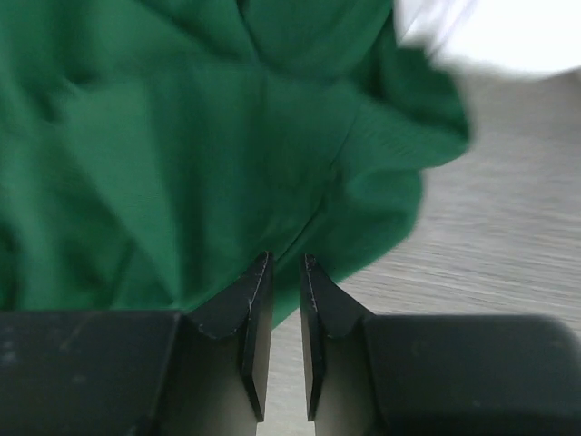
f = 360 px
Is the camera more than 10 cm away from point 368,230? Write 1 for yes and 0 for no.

1

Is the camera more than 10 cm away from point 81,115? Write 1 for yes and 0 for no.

1

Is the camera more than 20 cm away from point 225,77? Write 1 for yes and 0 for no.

0

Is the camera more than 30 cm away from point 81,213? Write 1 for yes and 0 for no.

0

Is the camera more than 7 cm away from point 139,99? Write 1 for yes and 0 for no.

1

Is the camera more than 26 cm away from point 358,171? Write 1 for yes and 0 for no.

0

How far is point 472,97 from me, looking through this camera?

around 13.9 cm

